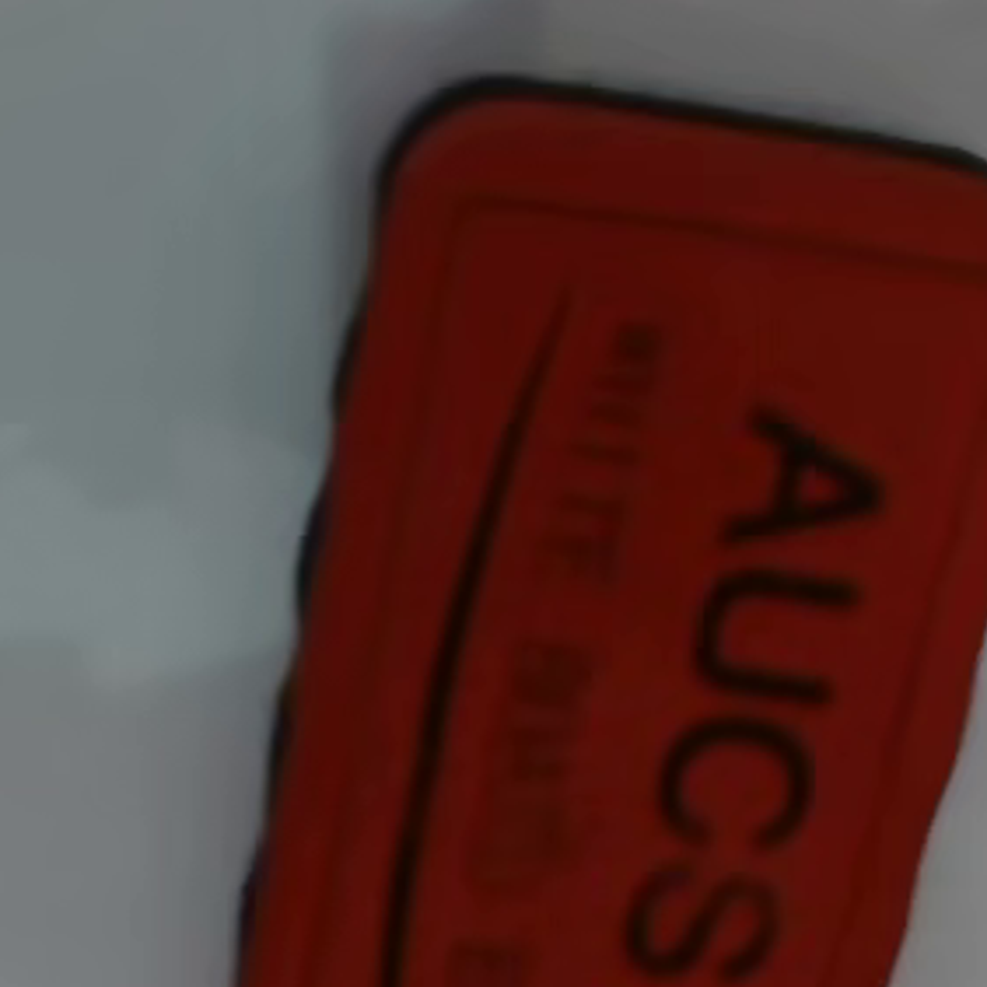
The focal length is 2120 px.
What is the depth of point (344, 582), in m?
0.174
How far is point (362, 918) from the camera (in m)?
0.184
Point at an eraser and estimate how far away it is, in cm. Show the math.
Location: (649, 701)
Edge pixels: (292, 659), (945, 784)
Span in pixels = √((945 − 292)² + (784 − 659)²) = 665 px
Actual span ≈ 5.5 cm
Depth = focal length × actual span / span in pixels = 2120 × 5.5 / 665 = 17.5 cm
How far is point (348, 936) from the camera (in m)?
0.185
